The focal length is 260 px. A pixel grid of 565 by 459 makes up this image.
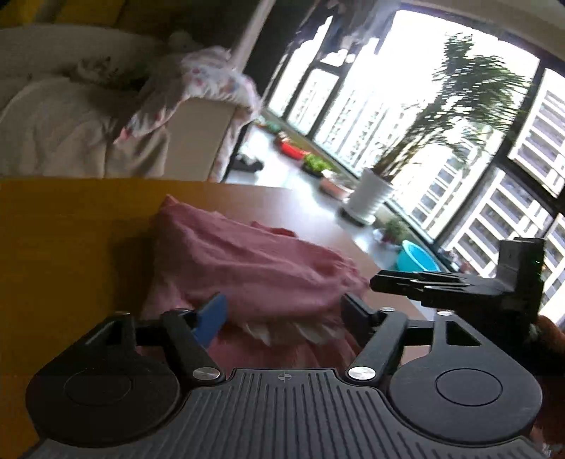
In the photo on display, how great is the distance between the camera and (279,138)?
3.126m

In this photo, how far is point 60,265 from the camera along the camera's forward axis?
187 mm

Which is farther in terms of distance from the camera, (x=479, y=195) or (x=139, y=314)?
(x=479, y=195)

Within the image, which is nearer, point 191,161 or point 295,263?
point 295,263

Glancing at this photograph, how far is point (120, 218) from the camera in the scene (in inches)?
11.00

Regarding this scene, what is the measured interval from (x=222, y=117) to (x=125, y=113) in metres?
0.349

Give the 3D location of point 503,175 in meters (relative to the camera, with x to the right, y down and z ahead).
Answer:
(1.759, -0.467, 1.530)

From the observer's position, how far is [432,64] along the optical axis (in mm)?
1696

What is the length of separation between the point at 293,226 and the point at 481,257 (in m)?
2.079

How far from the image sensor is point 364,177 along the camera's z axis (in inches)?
80.77

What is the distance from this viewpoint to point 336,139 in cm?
290.4

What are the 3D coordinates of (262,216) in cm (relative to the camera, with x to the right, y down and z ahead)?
(-3.4, -2.9, 44.1)

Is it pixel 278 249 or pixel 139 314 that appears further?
pixel 278 249

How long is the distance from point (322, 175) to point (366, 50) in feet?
5.117

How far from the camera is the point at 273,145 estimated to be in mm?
2932

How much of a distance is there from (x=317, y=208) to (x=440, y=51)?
226.7 centimetres

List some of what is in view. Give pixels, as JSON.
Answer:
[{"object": "windows", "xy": [412, 76]}]

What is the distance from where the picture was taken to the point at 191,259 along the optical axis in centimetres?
22.7
